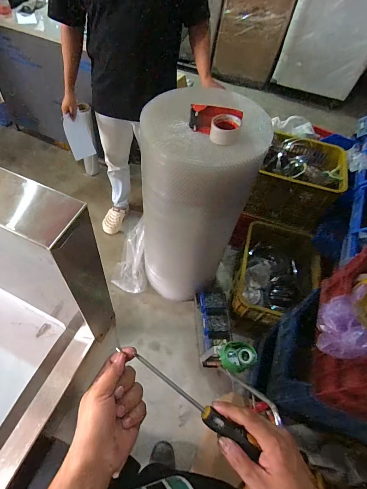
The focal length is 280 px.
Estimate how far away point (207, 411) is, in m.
0.361
